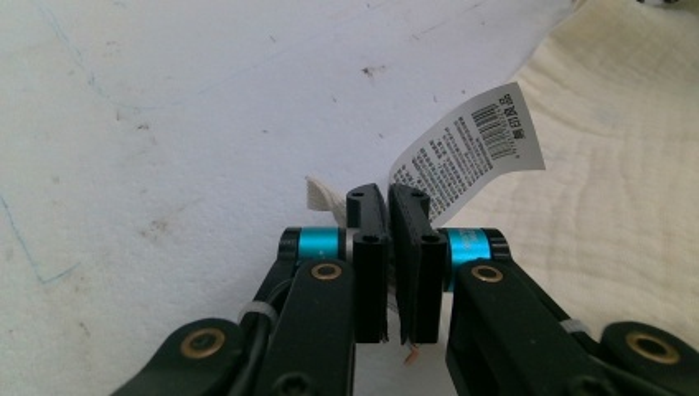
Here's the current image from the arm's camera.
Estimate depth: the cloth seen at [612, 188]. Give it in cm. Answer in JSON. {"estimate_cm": 16.3}
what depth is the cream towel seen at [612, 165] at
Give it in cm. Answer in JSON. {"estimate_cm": 16.9}
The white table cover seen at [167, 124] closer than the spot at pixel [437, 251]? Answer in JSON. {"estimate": false}
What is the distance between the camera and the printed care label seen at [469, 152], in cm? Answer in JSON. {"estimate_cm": 12.6}
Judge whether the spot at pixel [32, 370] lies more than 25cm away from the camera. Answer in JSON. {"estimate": false}
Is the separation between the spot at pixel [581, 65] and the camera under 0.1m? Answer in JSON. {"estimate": false}
